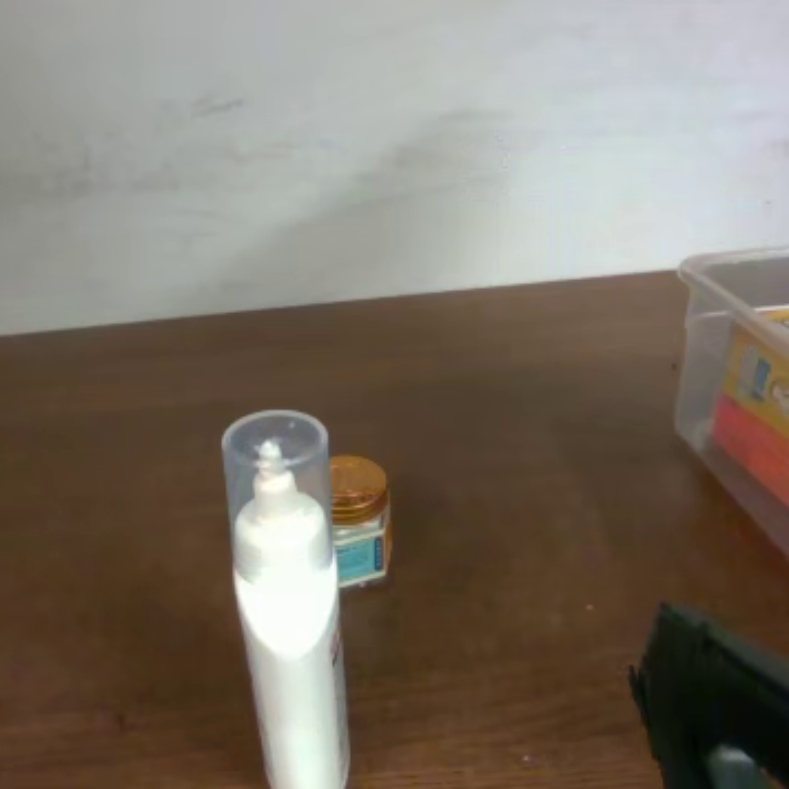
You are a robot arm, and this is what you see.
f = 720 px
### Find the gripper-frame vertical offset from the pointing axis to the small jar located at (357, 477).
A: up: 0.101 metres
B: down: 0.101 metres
B

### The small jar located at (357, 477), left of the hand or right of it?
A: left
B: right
B

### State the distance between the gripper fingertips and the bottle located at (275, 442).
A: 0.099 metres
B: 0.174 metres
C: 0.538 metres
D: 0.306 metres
A

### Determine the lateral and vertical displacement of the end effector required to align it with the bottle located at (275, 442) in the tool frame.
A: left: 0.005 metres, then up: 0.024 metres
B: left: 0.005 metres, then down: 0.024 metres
B

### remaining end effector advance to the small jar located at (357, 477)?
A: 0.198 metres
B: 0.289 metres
A

